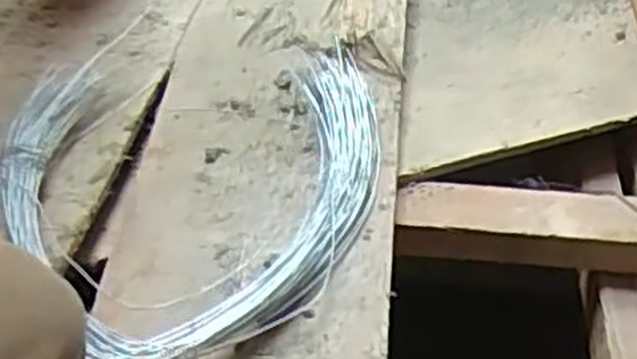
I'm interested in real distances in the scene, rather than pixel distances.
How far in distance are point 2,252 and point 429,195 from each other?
41.2 centimetres

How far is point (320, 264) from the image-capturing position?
741 millimetres

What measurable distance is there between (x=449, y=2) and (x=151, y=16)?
0.364 meters

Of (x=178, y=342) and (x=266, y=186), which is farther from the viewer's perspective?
(x=266, y=186)

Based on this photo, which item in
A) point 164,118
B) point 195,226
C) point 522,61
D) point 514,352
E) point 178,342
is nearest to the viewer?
point 178,342

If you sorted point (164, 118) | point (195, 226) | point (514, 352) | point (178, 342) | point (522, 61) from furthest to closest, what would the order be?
point (514, 352) > point (522, 61) > point (164, 118) > point (195, 226) > point (178, 342)

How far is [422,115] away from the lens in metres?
0.929

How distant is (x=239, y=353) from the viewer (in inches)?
27.45

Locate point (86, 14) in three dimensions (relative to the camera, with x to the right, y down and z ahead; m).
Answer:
(-0.268, -0.192, 1.035)

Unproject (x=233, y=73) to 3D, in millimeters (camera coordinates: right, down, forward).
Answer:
(-89, -111, 923)

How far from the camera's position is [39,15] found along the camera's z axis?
1.064m

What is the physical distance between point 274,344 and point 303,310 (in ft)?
0.115

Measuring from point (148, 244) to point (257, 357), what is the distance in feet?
0.539

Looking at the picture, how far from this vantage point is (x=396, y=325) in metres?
1.937

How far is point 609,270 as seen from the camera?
2.740ft

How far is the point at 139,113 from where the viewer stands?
2.903ft

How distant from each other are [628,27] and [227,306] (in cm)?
62.8

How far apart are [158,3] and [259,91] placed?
0.257 m

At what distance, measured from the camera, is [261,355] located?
69.9 cm

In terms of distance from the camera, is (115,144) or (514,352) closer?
(115,144)

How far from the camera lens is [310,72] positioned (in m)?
0.909

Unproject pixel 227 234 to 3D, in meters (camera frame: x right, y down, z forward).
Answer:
(-0.080, 0.049, 0.788)

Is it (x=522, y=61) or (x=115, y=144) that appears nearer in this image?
(x=115, y=144)
